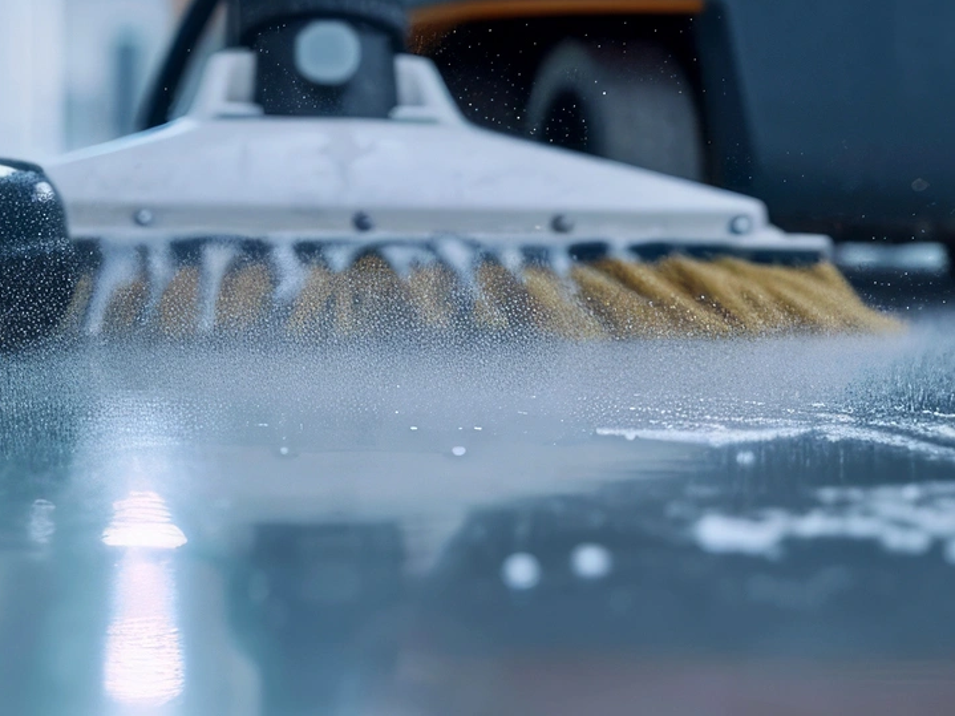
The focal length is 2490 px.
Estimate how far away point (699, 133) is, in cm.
158.6
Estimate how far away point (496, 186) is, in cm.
132.0
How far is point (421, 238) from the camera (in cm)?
130.8
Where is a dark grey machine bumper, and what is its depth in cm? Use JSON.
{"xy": [840, 36], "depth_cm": 151.4}
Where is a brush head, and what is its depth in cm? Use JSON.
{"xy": [417, 233], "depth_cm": 130.8}
